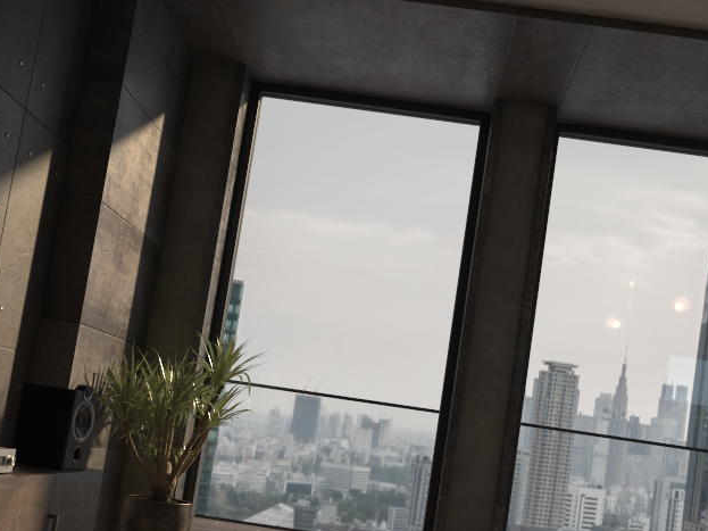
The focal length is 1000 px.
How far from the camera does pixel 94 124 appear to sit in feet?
16.5

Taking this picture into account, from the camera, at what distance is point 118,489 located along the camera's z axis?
5.84 metres

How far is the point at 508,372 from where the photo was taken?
588 centimetres

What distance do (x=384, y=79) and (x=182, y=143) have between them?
4.24 ft

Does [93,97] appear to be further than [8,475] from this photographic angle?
Yes

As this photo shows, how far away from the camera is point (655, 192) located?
248 inches

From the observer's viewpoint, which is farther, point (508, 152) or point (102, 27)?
point (508, 152)

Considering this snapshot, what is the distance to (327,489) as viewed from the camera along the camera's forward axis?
239 inches

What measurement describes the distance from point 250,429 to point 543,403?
1.82m

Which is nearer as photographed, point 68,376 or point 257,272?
point 68,376

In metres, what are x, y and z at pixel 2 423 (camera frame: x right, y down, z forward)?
(-1.59, 0.72, 4.56)

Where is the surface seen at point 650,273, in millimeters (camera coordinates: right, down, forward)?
(1846, 50, 6208)

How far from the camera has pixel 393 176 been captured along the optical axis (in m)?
6.40

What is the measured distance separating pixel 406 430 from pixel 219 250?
1586 mm

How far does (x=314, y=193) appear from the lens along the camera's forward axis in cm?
641

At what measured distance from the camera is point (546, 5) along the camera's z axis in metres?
4.96

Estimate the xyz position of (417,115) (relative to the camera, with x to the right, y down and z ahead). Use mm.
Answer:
(407, -948, 6469)

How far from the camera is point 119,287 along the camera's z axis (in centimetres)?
540

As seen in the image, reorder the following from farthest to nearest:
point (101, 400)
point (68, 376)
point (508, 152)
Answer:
point (508, 152), point (101, 400), point (68, 376)

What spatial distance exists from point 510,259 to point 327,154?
137 centimetres

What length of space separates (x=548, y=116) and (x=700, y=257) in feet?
4.26

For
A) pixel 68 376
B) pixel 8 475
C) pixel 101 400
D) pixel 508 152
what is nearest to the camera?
pixel 8 475

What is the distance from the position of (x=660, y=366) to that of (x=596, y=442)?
2.03 ft
